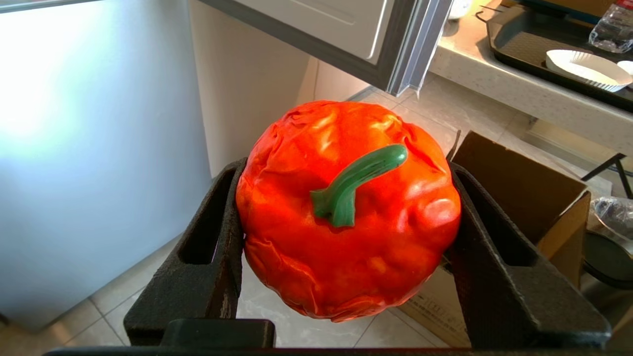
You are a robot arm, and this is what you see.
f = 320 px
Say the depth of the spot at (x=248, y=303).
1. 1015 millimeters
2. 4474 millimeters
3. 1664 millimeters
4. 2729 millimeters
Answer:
1
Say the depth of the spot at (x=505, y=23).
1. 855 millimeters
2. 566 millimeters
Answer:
2
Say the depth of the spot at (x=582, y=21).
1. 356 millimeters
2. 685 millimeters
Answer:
2
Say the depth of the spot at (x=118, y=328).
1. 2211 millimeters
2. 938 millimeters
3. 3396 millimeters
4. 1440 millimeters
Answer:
2
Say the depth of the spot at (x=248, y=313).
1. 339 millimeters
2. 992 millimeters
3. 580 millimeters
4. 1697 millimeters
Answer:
2
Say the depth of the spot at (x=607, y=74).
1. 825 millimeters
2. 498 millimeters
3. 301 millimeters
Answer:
2
